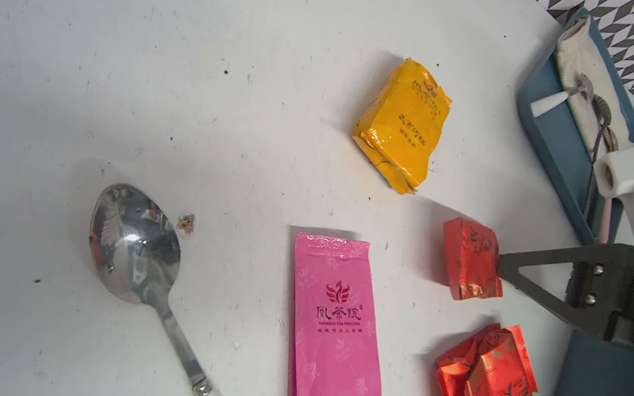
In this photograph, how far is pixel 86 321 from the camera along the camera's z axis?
14.4 cm

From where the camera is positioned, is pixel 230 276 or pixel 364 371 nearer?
pixel 230 276

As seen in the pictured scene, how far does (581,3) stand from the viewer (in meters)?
0.564

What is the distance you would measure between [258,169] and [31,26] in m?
0.135

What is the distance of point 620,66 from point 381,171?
0.652 m

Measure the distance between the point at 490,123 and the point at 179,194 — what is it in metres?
0.347

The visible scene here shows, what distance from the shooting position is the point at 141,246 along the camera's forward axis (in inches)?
5.86

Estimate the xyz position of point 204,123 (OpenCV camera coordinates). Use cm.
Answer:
(-6.7, -4.1, 20.0)

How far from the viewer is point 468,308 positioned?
31.9 cm

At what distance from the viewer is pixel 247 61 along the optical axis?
0.228 meters

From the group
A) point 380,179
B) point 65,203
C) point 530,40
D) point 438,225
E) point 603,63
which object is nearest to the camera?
point 65,203

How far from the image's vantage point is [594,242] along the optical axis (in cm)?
46.1

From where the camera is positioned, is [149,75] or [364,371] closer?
[149,75]

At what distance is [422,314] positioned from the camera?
0.929 feet

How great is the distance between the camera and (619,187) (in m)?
0.307

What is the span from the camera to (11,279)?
0.425 ft

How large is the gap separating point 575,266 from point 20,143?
380 millimetres

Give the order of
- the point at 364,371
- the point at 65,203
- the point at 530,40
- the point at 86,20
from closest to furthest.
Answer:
the point at 65,203
the point at 86,20
the point at 364,371
the point at 530,40

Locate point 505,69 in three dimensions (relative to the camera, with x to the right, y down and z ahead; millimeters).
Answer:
(211, -138, 448)

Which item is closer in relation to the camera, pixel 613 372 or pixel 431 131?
pixel 431 131

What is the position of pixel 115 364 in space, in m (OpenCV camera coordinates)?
(-0.094, 0.073, 0.148)

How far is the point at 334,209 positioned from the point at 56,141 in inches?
6.70

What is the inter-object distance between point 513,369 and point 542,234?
0.572 feet
